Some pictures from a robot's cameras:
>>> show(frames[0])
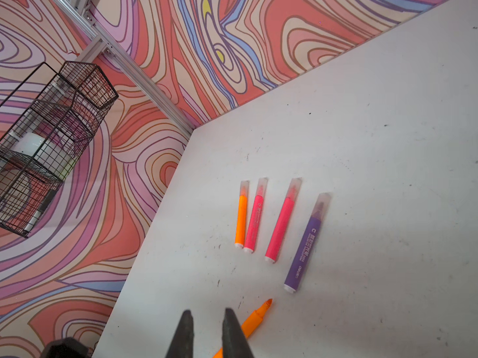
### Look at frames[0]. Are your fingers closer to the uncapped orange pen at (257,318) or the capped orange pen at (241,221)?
The nearer one: the uncapped orange pen.

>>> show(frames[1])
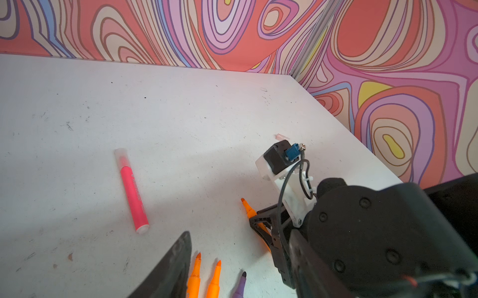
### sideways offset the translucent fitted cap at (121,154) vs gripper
197 mm left to line up with the translucent fitted cap at (121,154).

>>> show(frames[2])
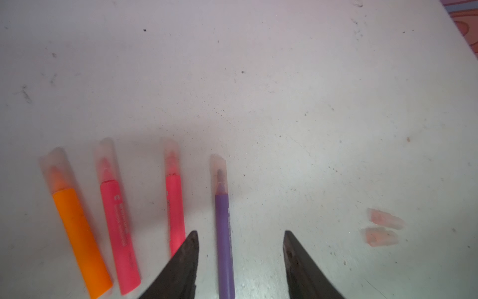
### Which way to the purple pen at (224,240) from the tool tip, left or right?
The purple pen at (224,240)? left.

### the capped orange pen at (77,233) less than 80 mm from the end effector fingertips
No.

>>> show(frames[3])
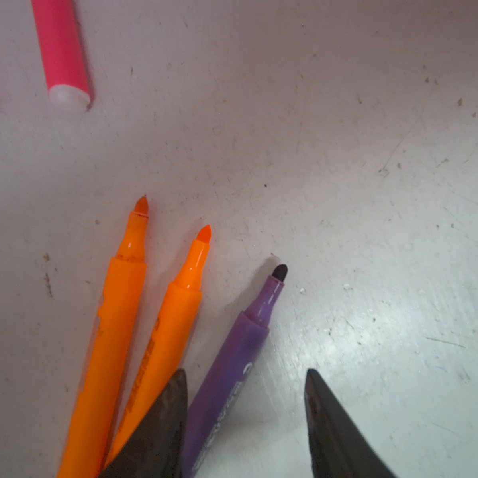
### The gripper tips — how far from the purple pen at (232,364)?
roughly 13 mm

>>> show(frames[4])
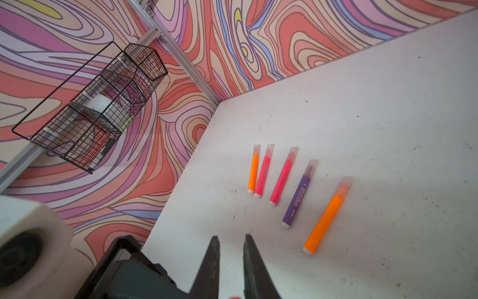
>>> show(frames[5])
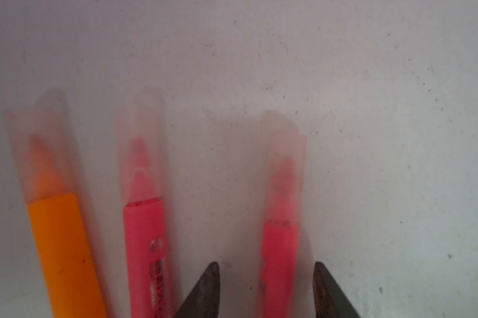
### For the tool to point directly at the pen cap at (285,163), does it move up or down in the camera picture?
In the picture, up.

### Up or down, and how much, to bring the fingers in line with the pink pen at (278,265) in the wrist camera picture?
Move 6 mm up.

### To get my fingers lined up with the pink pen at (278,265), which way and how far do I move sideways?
Should be 6 mm right.

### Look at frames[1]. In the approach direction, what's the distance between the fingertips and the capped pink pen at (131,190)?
126 mm along the approach axis.

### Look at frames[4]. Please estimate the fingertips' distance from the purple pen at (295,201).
About 260 mm from the purple pen at (295,201).

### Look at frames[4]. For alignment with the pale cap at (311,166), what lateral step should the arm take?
I'd say 165 mm right.

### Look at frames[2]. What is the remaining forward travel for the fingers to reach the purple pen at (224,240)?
51 mm along the approach axis.

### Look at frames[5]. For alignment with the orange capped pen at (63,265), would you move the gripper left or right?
For the orange capped pen at (63,265), it's left.

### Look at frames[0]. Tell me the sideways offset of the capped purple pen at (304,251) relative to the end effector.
Around 128 mm right.

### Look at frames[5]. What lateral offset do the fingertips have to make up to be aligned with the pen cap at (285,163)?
9 mm right.

